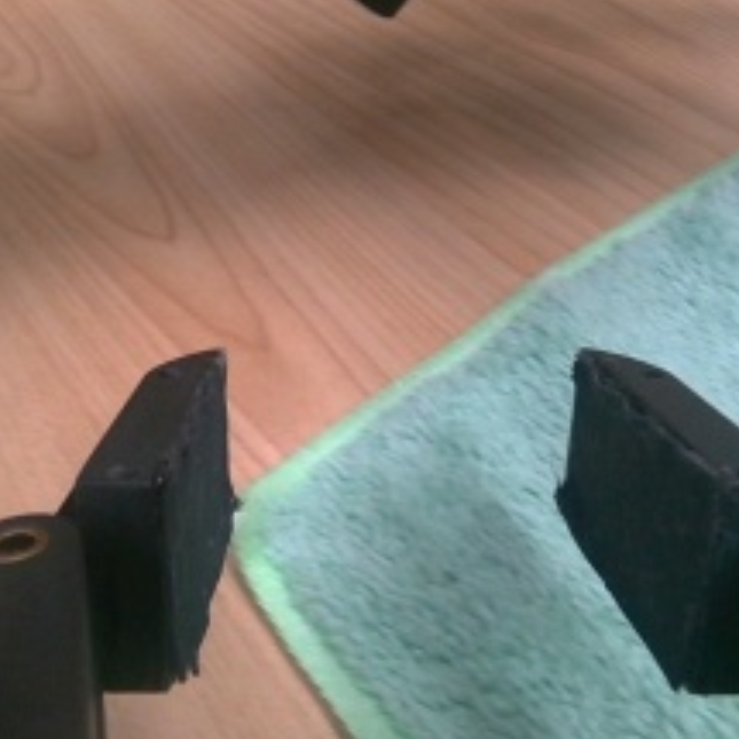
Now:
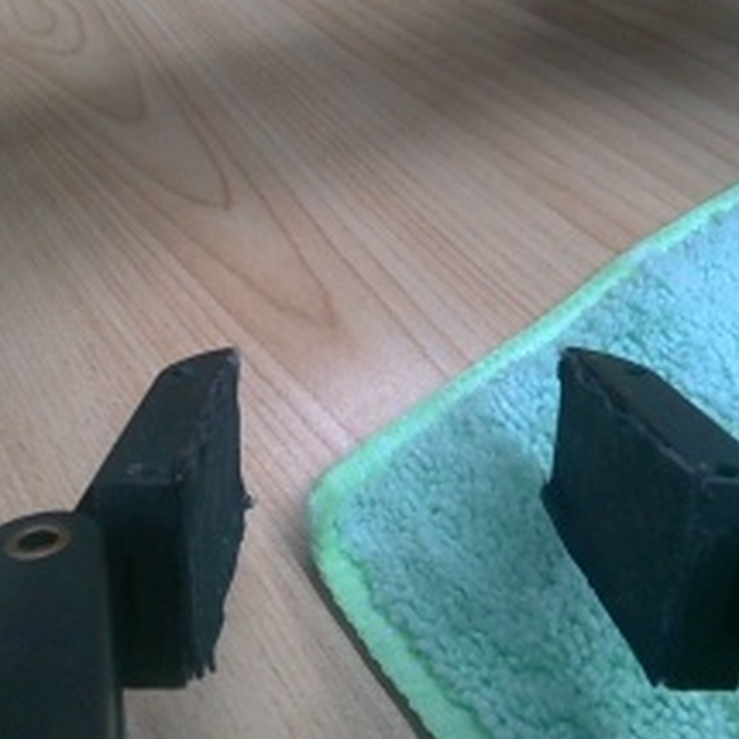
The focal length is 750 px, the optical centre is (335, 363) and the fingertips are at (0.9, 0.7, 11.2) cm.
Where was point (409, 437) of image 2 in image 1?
[330, 451]
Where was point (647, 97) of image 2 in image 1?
[564, 133]
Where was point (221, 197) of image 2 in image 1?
[166, 230]
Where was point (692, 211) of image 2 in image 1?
[597, 238]
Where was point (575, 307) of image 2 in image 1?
[488, 328]
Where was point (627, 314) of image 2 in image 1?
[531, 335]
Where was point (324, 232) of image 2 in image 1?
[261, 261]
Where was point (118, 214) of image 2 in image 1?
[68, 247]
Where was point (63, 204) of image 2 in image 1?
[17, 237]
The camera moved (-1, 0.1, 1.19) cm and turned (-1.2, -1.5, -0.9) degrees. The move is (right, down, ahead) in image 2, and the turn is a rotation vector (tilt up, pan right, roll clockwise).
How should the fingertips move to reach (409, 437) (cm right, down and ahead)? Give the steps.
Same point in image 1: (330, 451)
Lens distortion: small
Corrected for the turn = (330, 451) rotated by (1.2, 1.5, 0.9) degrees = (348, 435)
Shift in x = 348 - 409 = -61 px
Pixels from centre = 348 - 335 = 13 px
Depth = (focal length * move right - pixels from centre * move ahead) / shift = (750 * (-1) - 13 * 1.19) / (-61) = (-750 - 15.47) / (-61) = -765.47 / (-61) = 12.5 cm
Right of the camera = (x - centre x) * depth / focal length = (409 - 335) * 12.5 / 750 = 1.2 cm
Down from the camera = (y - centre y) * depth / focal length = (437 - 363) * 12.5 / 750 = 1.2 cm
Offset = (right, down, depth) - fingertips = (1.2, 1.2, 12.5) - (0.9, 0.7, 11.2) = (0.3, 0.5, 1.3) cm
Would closing now pinch that exact spot? maybe
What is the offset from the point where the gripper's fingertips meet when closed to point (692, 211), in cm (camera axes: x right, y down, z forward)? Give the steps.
Same point in image 1: (597, 238)
Lens distortion: small
Corrected for the turn = (597, 238) rotated by (1.2, 1.5, 0.9) degrees = (622, 225)
Shift in x = 622 - 692 = -70 px
Pixels from centre = 622 - 335 = 287 px
Depth = (focal length * move right - pixels from centre * move ahead) / shift = (750 * (-1) - 287 * 1.19) / (-70) = (-750 - 341.53) / (-70) = -1091.53 / (-70) = 15.6 cm
Right of the camera = (x - centre x) * depth / focal length = (692 - 335) * 15.6 / 750 = 7.4 cm
Down from the camera = (y - centre y) * depth / focal length = (211 - 363) * 15.6 / 750 = -3.2 cm
Offset = (right, down, depth) - fingertips = (7.4, -3.2, 15.6) - (0.9, 0.7, 11.2) = (6.5, -3.9, 4.4) cm
Would closing now pinch that exact spot? no
